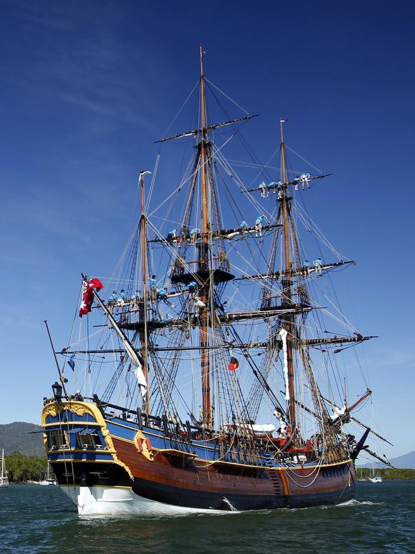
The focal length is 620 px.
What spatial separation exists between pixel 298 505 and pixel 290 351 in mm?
19053

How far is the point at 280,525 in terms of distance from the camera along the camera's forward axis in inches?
1432

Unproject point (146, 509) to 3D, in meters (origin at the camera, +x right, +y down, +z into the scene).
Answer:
(-3.45, 13.19, 35.47)

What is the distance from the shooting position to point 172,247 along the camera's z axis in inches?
2112

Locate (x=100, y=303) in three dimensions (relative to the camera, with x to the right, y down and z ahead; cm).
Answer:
(-670, 164, 3889)

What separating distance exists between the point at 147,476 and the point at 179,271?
2183 cm

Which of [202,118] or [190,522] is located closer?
[190,522]

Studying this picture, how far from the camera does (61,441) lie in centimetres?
3598

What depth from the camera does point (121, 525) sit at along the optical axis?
32.8 meters

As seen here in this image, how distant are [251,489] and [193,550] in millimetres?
16541

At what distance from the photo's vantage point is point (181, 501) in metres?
37.0

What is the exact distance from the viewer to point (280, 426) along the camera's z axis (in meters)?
57.2

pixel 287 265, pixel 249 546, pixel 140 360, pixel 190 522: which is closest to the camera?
pixel 249 546

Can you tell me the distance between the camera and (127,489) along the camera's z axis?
34.6 m

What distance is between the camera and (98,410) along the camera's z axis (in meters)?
34.6

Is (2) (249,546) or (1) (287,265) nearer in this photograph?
(2) (249,546)

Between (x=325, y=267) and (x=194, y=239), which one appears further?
(x=325, y=267)

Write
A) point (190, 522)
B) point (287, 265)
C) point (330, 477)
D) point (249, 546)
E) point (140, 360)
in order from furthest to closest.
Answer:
point (287, 265) > point (330, 477) > point (140, 360) > point (190, 522) > point (249, 546)

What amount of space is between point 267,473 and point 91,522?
15.2 metres

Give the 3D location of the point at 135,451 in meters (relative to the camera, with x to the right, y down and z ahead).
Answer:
(-4.03, 9.77, 34.99)

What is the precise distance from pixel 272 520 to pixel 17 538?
15.2 m

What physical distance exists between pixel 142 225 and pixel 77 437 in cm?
1627

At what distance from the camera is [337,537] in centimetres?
3290
